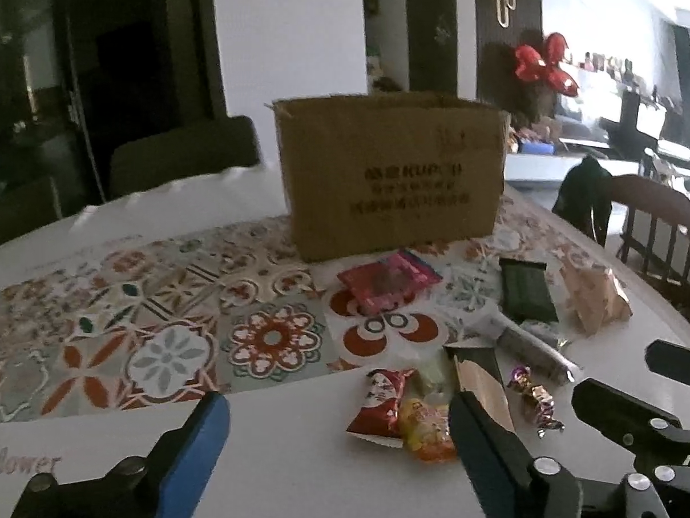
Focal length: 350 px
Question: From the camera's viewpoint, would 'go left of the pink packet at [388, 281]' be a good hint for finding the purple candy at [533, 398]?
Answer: No

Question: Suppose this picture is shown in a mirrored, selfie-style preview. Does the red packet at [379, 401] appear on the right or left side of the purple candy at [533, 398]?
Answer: Right

